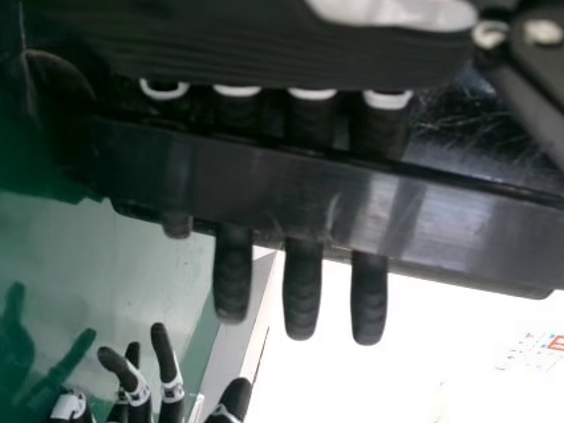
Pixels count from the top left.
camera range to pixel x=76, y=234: 26.0 centimeters
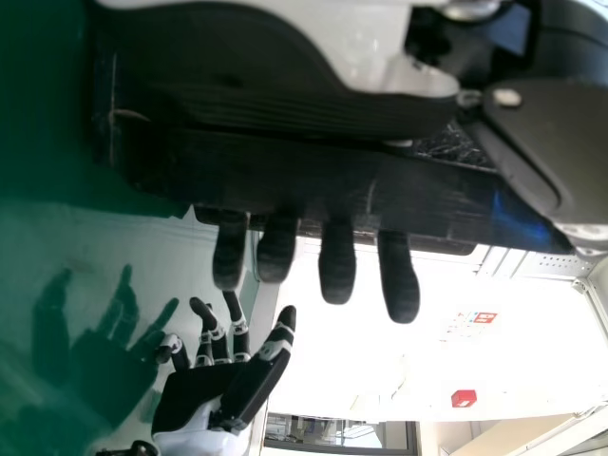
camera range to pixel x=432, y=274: 81.1 centimeters
